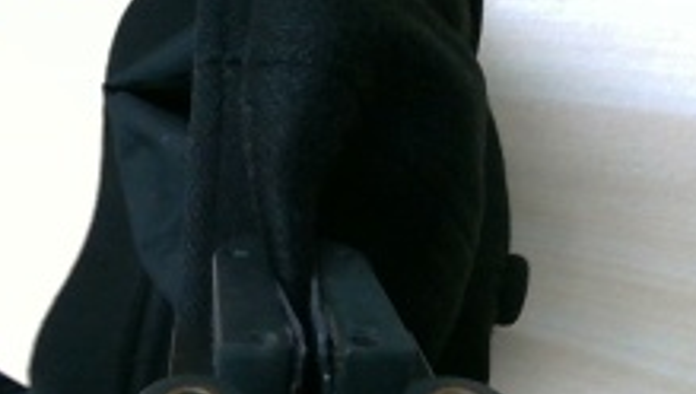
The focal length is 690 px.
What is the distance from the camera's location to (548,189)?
0.260m

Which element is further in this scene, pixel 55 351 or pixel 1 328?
pixel 1 328

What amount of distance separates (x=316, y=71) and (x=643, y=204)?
177mm

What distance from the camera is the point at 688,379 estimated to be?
23.6 cm

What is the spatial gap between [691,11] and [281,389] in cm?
22.8

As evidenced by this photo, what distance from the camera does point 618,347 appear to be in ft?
0.800

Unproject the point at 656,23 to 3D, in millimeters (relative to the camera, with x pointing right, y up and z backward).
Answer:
(101, 57, -258)

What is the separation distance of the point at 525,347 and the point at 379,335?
18.9 cm

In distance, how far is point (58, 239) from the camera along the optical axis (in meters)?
0.381

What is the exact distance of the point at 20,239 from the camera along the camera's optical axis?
1.299 ft

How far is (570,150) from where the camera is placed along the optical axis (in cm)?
25.9

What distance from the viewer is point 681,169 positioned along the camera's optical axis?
24.3cm

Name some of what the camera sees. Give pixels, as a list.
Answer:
- cap [344,74]

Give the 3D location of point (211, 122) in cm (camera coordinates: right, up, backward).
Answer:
(-2.3, 1.2, -11.4)

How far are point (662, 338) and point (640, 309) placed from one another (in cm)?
1.1

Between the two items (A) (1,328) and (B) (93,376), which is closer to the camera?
(B) (93,376)

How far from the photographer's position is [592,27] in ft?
0.872

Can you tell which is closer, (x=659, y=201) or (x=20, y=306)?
(x=659, y=201)
